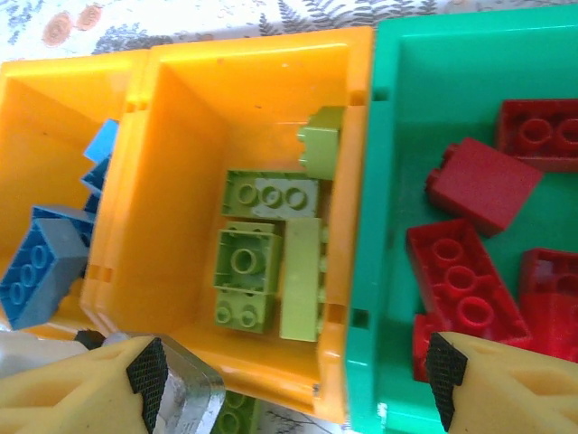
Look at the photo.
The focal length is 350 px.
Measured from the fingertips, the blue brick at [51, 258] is 0.166m away.
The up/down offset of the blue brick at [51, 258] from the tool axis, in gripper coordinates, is 0.030m down.
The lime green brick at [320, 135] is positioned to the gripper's right.
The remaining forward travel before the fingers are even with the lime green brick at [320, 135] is 0.118m.
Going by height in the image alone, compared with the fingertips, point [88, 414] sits lower.
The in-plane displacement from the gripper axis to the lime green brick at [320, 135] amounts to 0.015m to the right and 0.032m up.
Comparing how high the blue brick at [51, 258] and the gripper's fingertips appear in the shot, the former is higher.
